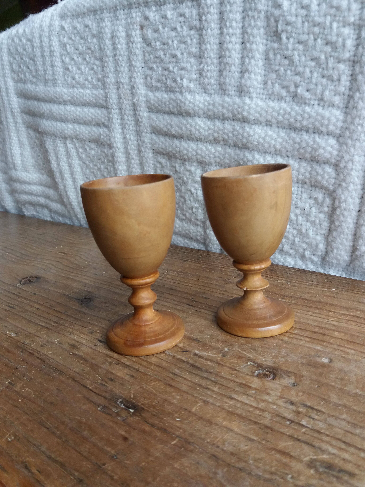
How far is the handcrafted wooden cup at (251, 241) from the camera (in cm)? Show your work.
Endpoints: (244, 165), (259, 337)
Physical size ~ 10.9 cm
Apparent size = sqrt((259 - 244)**2 + (337 - 165)**2) = 173 px
Focal length ~ 390 px
Depth = focal length * physical size / apparent size = 390 * 10.9 / 173 = 24.6 cm
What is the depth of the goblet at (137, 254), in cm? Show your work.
Endpoints: (124, 175), (147, 355)
Physical size ~ 11.2 cm
Apparent size = sqrt((147 - 124)**2 + (355 - 175)**2) = 181 px
Depth = focal length * physical size / apparent size = 390 * 11.2 / 181 = 24.1 cm
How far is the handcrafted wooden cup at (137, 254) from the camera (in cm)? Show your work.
Endpoints: (125, 175), (151, 354)
Physical size ~ 11.2 cm
Apparent size = sqrt((151 - 125)**2 + (354 - 175)**2) = 181 px
Depth = focal length * physical size / apparent size = 390 * 11.2 / 181 = 24.1 cm
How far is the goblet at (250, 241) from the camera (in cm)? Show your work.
Endpoints: (244, 165), (262, 337)
Physical size ~ 10.9 cm
Apparent size = sqrt((262 - 244)**2 + (337 - 165)**2) = 173 px
Depth = focal length * physical size / apparent size = 390 * 10.9 / 173 = 24.6 cm
